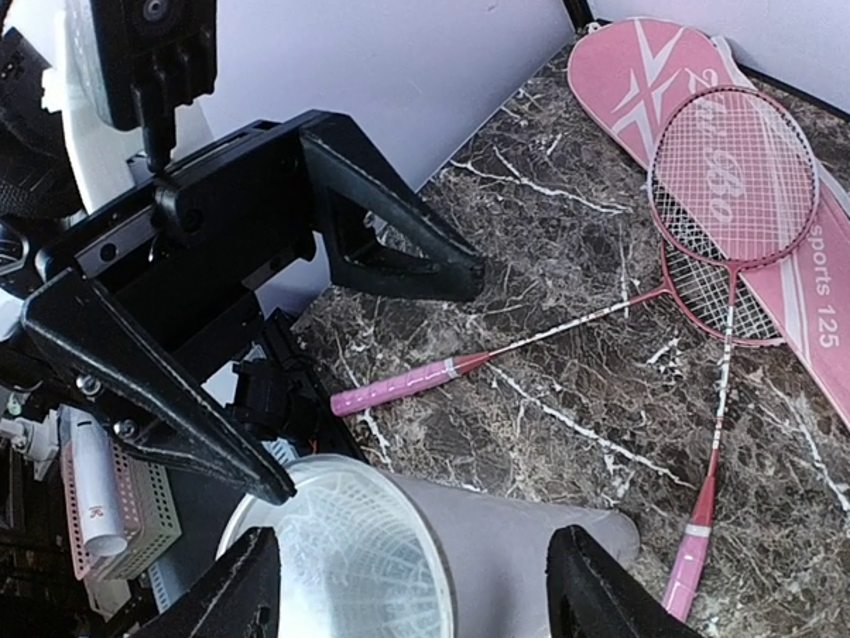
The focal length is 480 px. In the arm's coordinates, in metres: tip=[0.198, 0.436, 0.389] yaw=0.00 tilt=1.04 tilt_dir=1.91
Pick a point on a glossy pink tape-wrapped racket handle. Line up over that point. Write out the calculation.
Glossy pink tape-wrapped racket handle: at (693, 549)
Going straight down, the gripper lands at: (619, 538)
Gap right in the picture ≈ 0.067 m
Gap up in the picture ≈ -0.020 m
Picture right, in the arm's axes = (cos(yaw), sin(yaw)) = (cos(0.00), sin(0.00)) = (1.000, 0.000)
Picture up, in the arm's axes = (-sin(yaw), cos(yaw)) = (0.000, 1.000)
Move = gap right · picture right + gap up · picture up = 0.067 · (1.000, 0.000) + (-0.020) · (0.000, 1.000) = (0.067, -0.020) m
Target = tip + move = (0.198, 0.436) + (0.067, -0.020) = (0.265, 0.416) m
Distance to move = √(0.067² + (-0.020)²) = 0.070 m
Lined up to begin with (within 0.02 m)? 0.070 ≥ 0.02, so no
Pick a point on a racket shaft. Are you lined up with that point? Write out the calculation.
Racket shaft: at (435, 373)
Going straight down, the gripper lands at: (619, 538)
Gap right in the picture ≈ -0.178 m
Gap up in the picture ≈ 0.197 m
Picture right, in the arm's axes = (cos(yaw), sin(yaw)) = (cos(0.00), sin(0.00)) = (1.000, 0.000)
Picture up, in the arm's axes = (-sin(yaw), cos(yaw)) = (0.000, 1.000)
Move = gap right · picture right + gap up · picture up = -0.178 · (1.000, 0.000) + 0.197 · (0.000, 1.000) = (-0.178, 0.197) m
Target = tip + move = (0.198, 0.436) + (-0.178, 0.197) = (0.020, 0.633) m
Distance to move = √((-0.178)² + 0.197²) = 0.266 m
Lined up (within 0.02 m)? 0.266 ≥ 0.02, so no
